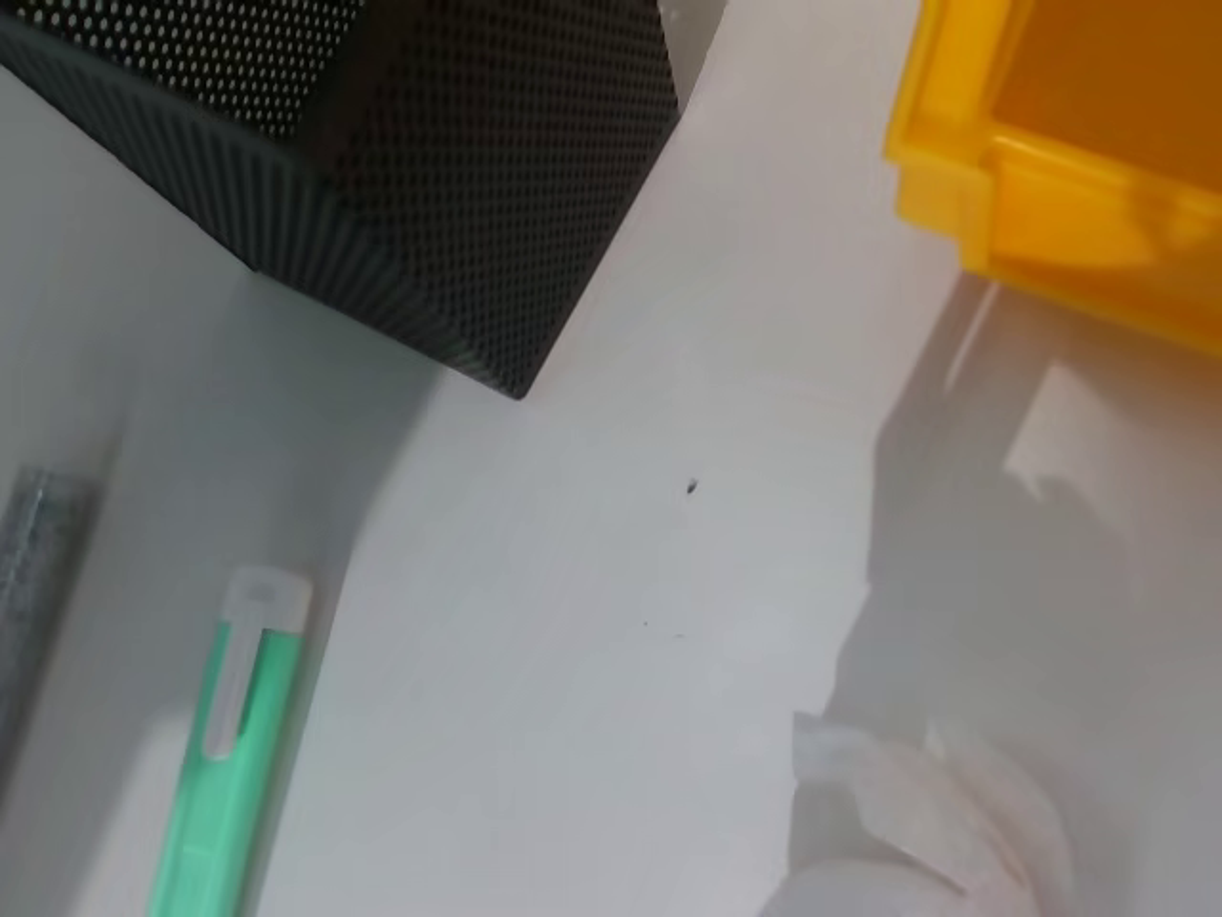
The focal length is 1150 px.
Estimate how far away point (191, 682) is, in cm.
23.3
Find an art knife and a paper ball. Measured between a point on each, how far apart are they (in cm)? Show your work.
Art knife: pixel (220, 765), depth ≈ 21.7 cm
Paper ball: pixel (936, 841), depth ≈ 20.0 cm
Offset in the image plane ≈ 12.9 cm
Depth offset = 21.7 − 20.0 = 1.7 cm
Total distance = √(offset in the image plane² + depth offset²) = √(12.9² + 1.7²) = 13.0 cm
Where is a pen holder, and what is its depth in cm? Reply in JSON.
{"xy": [440, 153], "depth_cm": 16.2}
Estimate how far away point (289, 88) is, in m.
0.23
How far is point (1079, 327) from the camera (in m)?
0.22
